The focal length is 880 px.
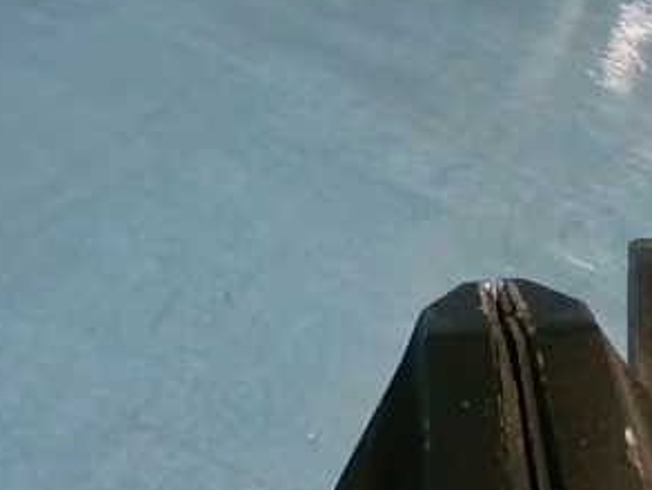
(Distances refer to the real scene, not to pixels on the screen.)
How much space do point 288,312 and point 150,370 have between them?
0.042 m

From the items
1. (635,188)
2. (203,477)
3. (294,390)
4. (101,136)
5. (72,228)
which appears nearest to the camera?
(203,477)

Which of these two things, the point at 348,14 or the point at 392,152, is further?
the point at 348,14

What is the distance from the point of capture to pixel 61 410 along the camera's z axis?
20.7cm

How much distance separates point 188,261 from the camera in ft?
0.826

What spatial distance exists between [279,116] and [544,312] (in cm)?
24.0

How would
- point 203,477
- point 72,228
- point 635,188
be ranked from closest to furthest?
point 203,477, point 72,228, point 635,188

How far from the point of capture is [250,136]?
305 millimetres

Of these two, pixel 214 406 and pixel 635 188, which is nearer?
pixel 214 406

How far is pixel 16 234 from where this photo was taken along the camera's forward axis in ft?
0.811

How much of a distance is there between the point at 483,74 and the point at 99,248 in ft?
0.649

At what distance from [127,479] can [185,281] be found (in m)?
0.064

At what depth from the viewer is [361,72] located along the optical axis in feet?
1.165

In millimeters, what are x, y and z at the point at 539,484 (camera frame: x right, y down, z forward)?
(16, 18, 66)

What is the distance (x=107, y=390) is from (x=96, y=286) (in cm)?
3.5

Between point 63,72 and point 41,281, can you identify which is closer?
point 41,281

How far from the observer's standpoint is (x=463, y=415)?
72mm

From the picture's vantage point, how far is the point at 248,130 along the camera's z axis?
1.007 feet

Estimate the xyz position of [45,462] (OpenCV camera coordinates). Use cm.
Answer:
(-5.9, 4.6, 19.7)

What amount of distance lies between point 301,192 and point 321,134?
37mm

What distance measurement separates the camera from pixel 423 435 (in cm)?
7.1

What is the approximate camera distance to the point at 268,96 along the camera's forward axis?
1.070ft

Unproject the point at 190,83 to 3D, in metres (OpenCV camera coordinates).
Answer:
(-0.048, -0.059, 0.322)
